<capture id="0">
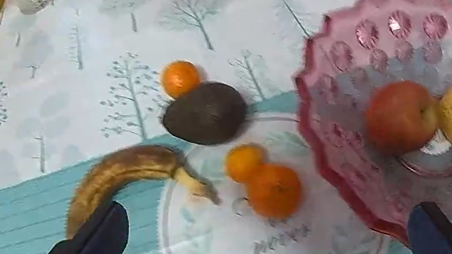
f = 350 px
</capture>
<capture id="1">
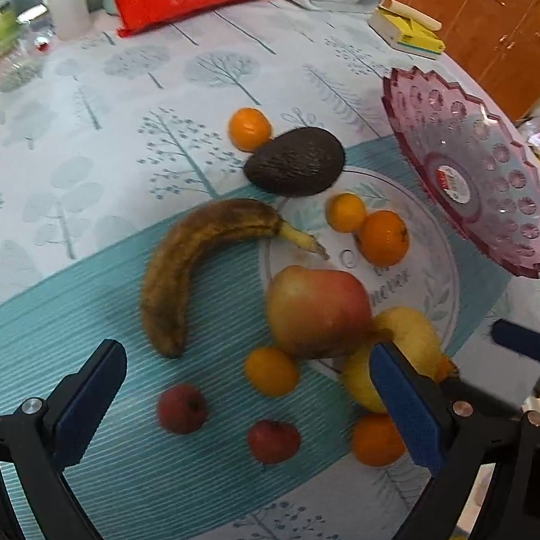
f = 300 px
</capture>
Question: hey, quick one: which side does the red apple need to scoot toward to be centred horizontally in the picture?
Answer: Right

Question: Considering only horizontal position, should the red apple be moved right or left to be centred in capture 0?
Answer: Left

